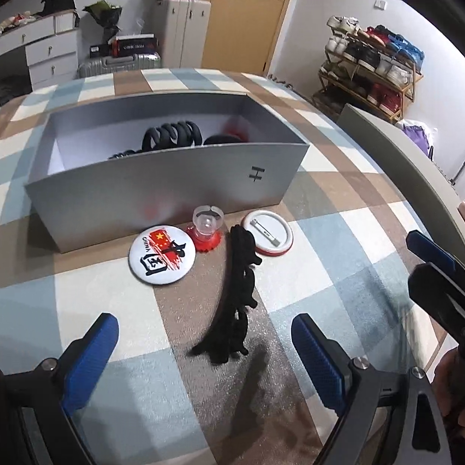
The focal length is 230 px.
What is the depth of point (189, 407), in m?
0.103
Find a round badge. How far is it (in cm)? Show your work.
Location: (161, 253)
Edge pixels: (130, 265), (193, 244)
Span in pixels = sqrt((193 - 130)**2 + (265 - 244)**2) = 66 px
Actual span ~ 4.2 cm
Depth = focal length * actual span / span in pixels = 230 * 4.2 / 66 = 14.6 cm
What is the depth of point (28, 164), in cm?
17.9
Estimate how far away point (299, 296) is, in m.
0.147
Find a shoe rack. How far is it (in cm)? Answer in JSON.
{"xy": [325, 83], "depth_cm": 118.6}
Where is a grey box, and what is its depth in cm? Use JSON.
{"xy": [89, 199], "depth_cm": 11.1}
